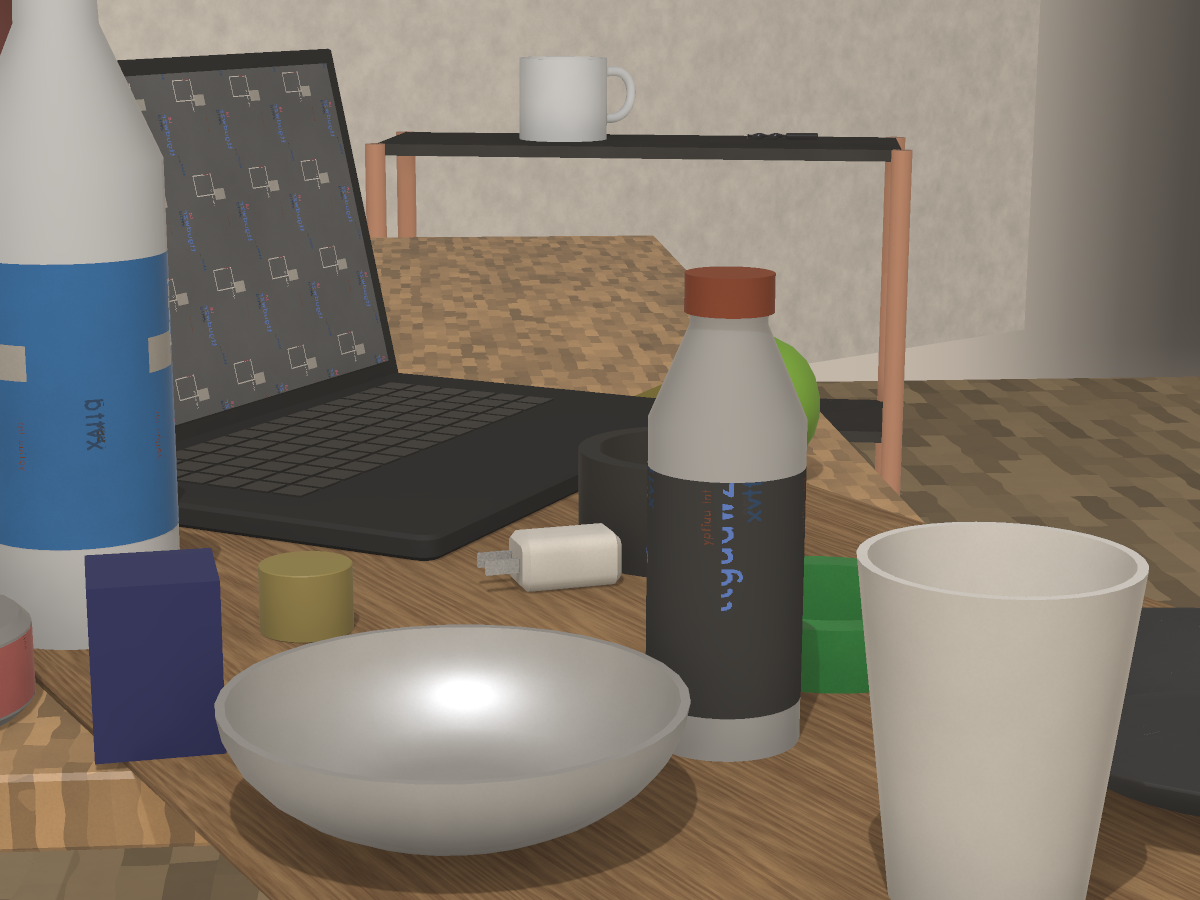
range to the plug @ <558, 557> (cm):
89.1
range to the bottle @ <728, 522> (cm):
68.5
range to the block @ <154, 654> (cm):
69.6
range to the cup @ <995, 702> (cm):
55.3
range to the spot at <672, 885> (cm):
60.8
